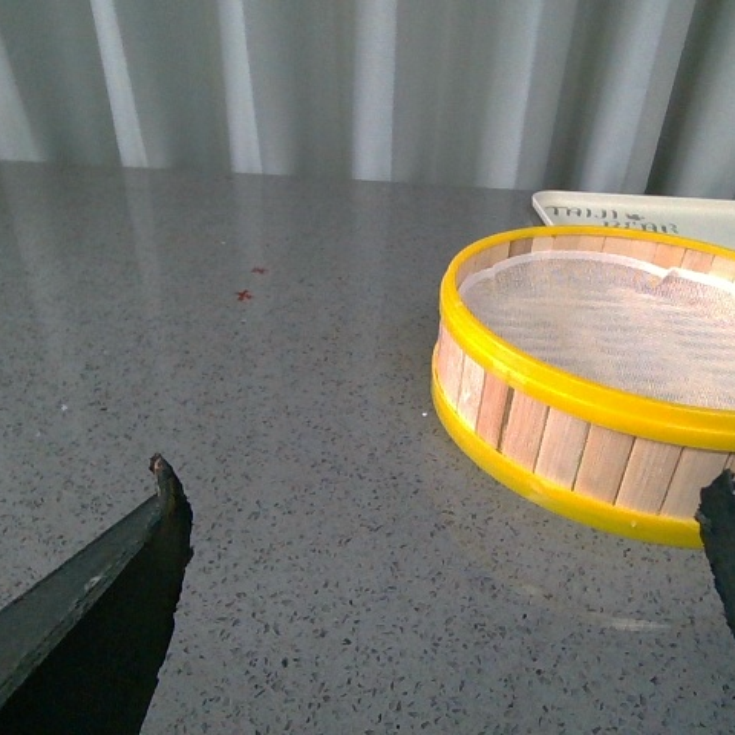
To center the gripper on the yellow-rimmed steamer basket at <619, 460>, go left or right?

Confirmed: right.

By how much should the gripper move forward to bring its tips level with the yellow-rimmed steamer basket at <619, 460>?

Around 11.7 centimeters forward.

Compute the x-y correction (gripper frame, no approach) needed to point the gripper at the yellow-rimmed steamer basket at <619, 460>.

Shift 8.5 centimeters right and 8.2 centimeters down.

